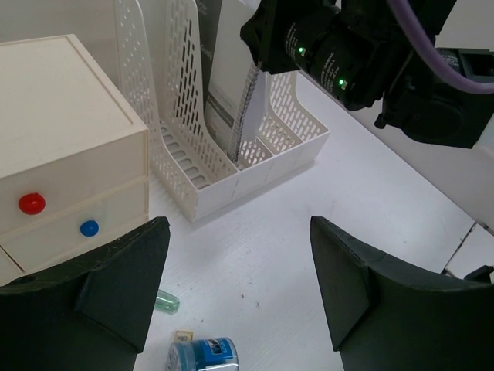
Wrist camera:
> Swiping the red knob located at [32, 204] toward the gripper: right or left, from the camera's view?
Right.
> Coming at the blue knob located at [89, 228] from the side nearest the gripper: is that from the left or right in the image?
Right.
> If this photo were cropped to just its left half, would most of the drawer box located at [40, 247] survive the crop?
Yes.
